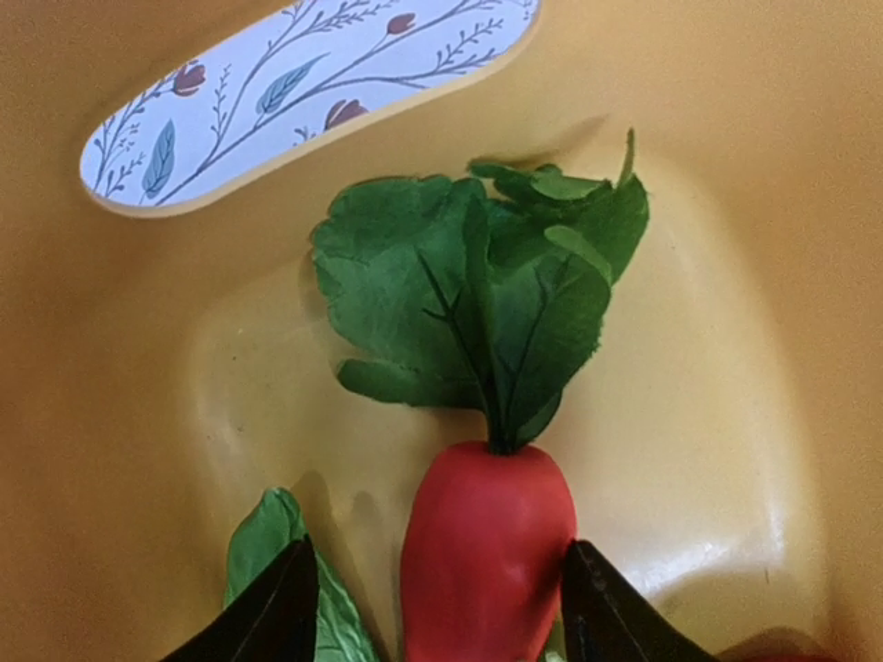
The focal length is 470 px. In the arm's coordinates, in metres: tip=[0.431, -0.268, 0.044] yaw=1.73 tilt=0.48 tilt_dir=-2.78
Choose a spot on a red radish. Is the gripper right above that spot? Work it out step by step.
Red radish: pixel (491, 530)
Going straight down, the gripper lands at: (439, 563)
Gap right in the picture: about 0.012 m
Gap up in the picture: about 0.010 m
Picture right, in the arm's axes = (cos(yaw), sin(yaw)) = (cos(1.73), sin(1.73)) = (-0.159, 0.987)
Picture up, in the arm's axes = (-sin(yaw), cos(yaw)) = (-0.987, -0.159)
Move = gap right * picture right + gap up * picture up = 0.012 * (-0.159, 0.987) + 0.010 * (-0.987, -0.159) = (-0.012, 0.010) m
Target = tip + move = (0.431, -0.268) + (-0.012, 0.010) = (0.419, -0.258) m
Distance to move = sqrt((-0.012)^2 + 0.010^2) = 0.016 m
Lined up (within 0.02 m)? 0.016 < 0.02, so yes
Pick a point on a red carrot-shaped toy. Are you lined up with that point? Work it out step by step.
Red carrot-shaped toy: pixel (471, 295)
Going straight down, the gripper lands at: (439, 563)
Gap right in the picture: about 0.007 m
Gap up in the picture: about 0.058 m
Picture right, in the arm's axes = (cos(yaw), sin(yaw)) = (cos(1.73), sin(1.73)) = (-0.159, 0.987)
Picture up, in the arm's axes = (-sin(yaw), cos(yaw)) = (-0.987, -0.159)
Move = gap right * picture right + gap up * picture up = 0.007 * (-0.159, 0.987) + 0.058 * (-0.987, -0.159) = (-0.058, -0.002) m
Target = tip + move = (0.431, -0.268) + (-0.058, -0.002) = (0.373, -0.270) m
Distance to move = sqrt((-0.058)^2 + (-0.002)^2) = 0.058 m
Lined up (within 0.02 m)? 0.058 >= 0.02, so no
